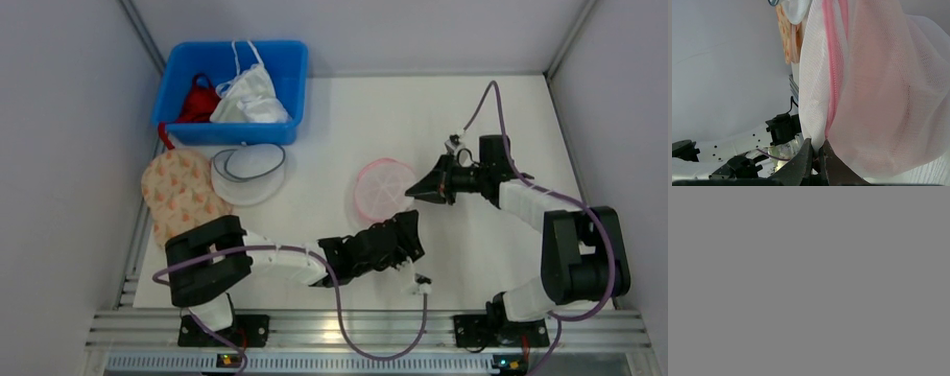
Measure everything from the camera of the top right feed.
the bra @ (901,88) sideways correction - 0.062 m right
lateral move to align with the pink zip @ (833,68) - 0.010 m right
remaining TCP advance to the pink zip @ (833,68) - 0.007 m
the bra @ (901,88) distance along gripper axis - 0.024 m
